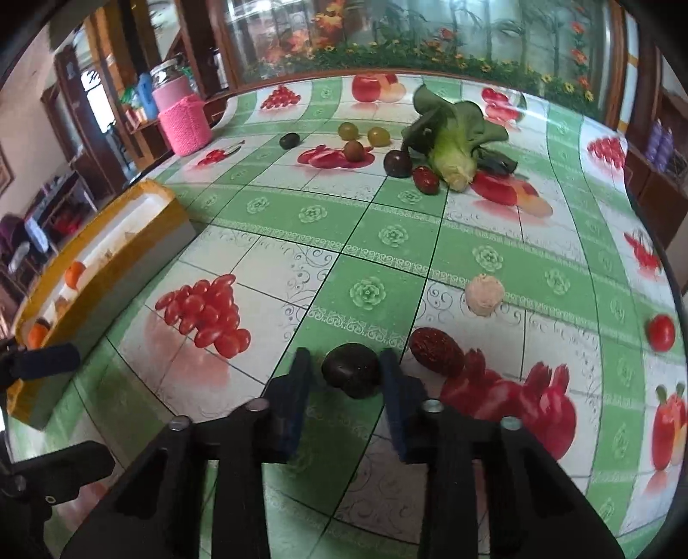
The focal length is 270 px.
the leafy green cabbage located at (454,144) distance from viewpoint = 7.5 inches
the dark red date located at (437,351) vs point (450,435) depth delta = 2.0 inches
Euclidean the dark red date located at (437,351)–the dark round fruit located at (351,375) = 1.6 inches
